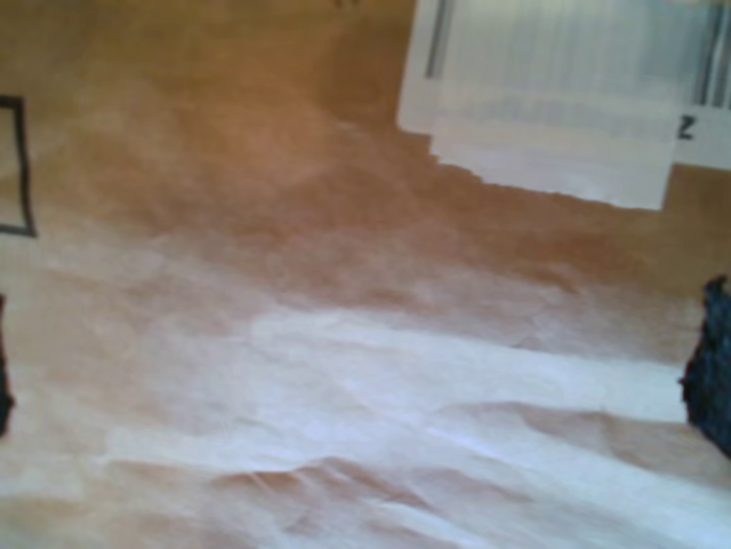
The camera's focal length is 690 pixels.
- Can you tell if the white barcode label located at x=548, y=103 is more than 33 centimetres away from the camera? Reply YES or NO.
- NO
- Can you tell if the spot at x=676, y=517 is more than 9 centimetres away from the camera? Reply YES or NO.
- YES
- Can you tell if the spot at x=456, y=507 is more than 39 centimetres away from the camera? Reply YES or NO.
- NO
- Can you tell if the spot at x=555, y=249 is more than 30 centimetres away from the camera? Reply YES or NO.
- NO
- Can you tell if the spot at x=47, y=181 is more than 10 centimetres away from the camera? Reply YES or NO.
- YES
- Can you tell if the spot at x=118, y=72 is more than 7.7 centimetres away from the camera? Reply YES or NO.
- YES
